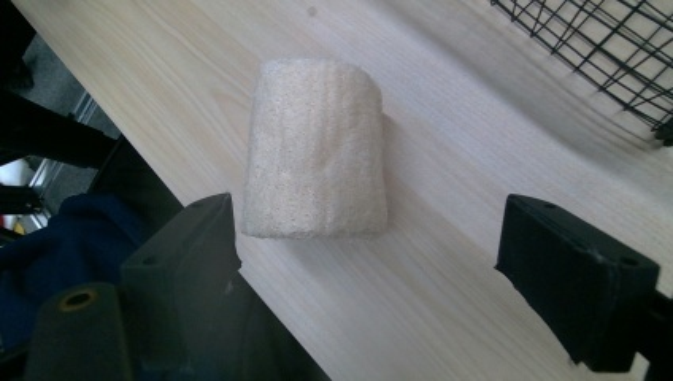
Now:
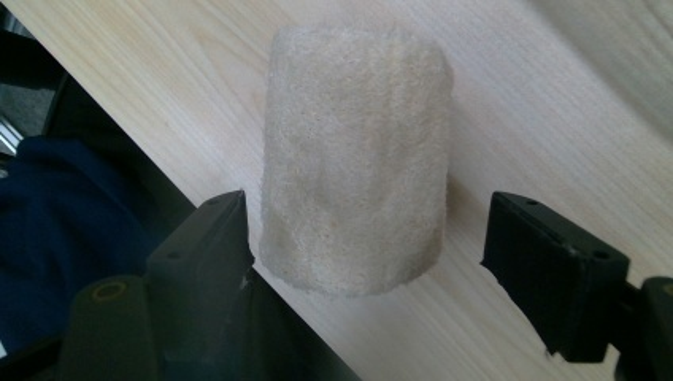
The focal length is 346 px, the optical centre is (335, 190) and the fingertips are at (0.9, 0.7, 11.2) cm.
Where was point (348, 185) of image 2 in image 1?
[298, 151]
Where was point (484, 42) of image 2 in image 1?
[413, 81]
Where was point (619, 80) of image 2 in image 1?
[509, 98]
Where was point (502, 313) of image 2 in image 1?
[456, 301]
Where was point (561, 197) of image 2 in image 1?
[485, 189]
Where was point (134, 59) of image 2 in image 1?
[167, 114]
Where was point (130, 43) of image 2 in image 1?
[166, 103]
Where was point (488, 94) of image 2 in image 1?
[419, 116]
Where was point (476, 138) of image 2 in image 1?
[415, 149]
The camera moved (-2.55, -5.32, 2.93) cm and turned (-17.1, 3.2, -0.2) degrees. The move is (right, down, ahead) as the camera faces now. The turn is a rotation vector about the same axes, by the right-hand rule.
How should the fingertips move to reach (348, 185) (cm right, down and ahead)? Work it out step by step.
Same point in image 1: (298, 151)
Lens distortion: small
Corrected for the turn = (298, 151) rotated by (17.1, -3.2, 0.2) degrees = (275, 38)
Parallax in y = 38 - 185 = -147 px
Pixels from centre = 38 - 190 = -152 px
Depth = (focal length * move down - pixels from centre * move ahead) / parallax = (346 * (-5.32) - (-152) * 2.93) / (-147) = (-1840.72 - (-445.36)) / (-147) = -1395.36 / (-147) = 9.5 cm
Right of the camera = (x - centre x) * depth / focal length = (348 - 335) * 9.5 / 346 = 0.4 cm
Down from the camera = (y - centre y) * depth / focal length = (185 - 190) * 9.5 / 346 = -0.1 cm
Offset = (right, down, depth) - fingertips = (0.4, -0.1, 9.5) - (0.9, 0.7, 11.2) = (-0.5, -0.8, -1.7) cm
If I closed now, would that point be between the fingertips? maybe
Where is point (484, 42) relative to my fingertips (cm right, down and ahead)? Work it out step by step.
Same point in image 1: (413, 81)
Lens distortion: small
Corrected for the turn = (413, 81) rotated by (17.1, -3.2, 0.2) degrees = (404, -46)
Parallax in y = -46 - 42 = -88 px
Pixels from centre = -46 - 190 = -236 px
Depth = (focal length * move down - pixels from centre * move ahead) / parallax = (346 * (-5.32) - (-236) * 2.93) / (-88) = (-1840.72 - (-691.48)) / (-88) = -1149.24 / (-88) = 13.1 cm
Right of the camera = (x - centre x) * depth / focal length = (484 - 335) * 13.1 / 346 = 5.6 cm
Down from the camera = (y - centre y) * depth / focal length = (42 - 190) * 13.1 / 346 = -5.6 cm
Offset = (right, down, depth) - fingertips = (5.6, -5.6, 13.1) - (0.9, 0.7, 11.2) = (4.7, -6.3, 1.9) cm
If I closed now, would that point be between the fingertips? no
